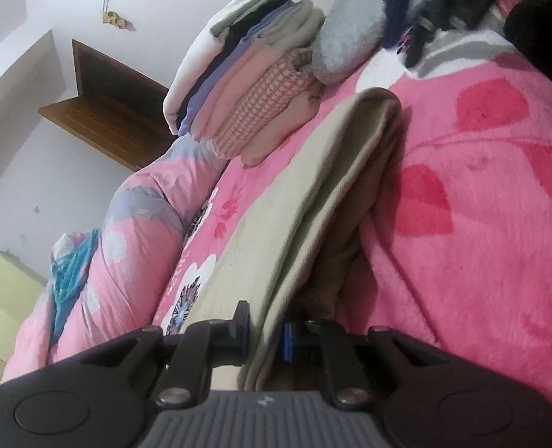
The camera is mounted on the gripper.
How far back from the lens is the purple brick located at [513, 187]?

This image doesn't seem to have a purple brick in it.

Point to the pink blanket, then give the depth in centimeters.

[484, 224], 9.9 centimeters

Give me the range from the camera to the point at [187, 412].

Roughly 5.2 centimeters.

